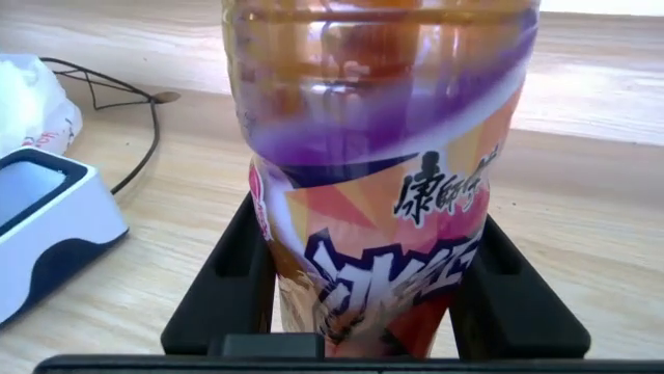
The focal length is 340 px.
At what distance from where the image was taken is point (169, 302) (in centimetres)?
24.0

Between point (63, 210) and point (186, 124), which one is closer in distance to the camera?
point (63, 210)

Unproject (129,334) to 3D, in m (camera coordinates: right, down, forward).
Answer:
(-0.133, 0.099, 0.222)

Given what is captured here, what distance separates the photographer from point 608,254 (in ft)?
0.891

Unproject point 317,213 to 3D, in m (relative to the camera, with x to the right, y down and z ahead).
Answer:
(-0.003, 0.006, 0.070)

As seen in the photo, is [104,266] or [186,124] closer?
[104,266]

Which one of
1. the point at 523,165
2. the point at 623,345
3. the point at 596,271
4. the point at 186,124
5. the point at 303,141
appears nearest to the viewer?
the point at 303,141

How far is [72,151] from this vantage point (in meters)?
0.411

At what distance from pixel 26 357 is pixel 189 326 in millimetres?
230

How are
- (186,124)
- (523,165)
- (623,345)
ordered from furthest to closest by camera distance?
(186,124) → (523,165) → (623,345)

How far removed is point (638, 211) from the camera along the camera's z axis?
0.309 metres

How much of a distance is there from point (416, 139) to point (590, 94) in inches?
17.17

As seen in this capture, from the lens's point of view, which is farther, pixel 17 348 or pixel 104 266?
pixel 104 266

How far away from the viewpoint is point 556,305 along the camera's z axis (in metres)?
0.073

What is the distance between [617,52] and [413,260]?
1.389ft

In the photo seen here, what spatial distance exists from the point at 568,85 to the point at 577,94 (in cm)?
1.5

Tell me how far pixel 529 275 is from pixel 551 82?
15.51 inches

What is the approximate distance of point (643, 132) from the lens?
0.388m

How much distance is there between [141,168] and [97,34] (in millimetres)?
354

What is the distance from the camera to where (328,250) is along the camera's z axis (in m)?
0.074

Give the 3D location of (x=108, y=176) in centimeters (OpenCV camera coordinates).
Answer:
(-24.4, -0.9, 36.8)

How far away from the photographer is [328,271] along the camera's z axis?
0.077 m

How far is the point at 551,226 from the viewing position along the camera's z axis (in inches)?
11.67
